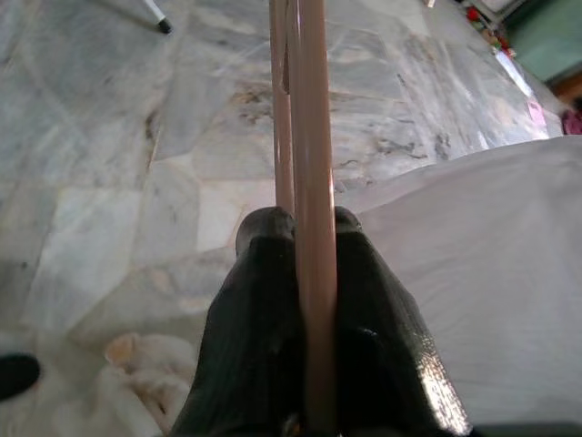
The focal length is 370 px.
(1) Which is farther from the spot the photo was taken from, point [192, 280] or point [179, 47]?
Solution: Point [179, 47]
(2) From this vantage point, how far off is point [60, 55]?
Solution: 86 centimetres
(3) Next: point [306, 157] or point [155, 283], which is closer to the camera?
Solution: Point [306, 157]
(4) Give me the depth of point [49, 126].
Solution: 81 centimetres
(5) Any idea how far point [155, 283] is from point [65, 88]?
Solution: 49 centimetres
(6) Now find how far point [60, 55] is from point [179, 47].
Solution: 28 centimetres
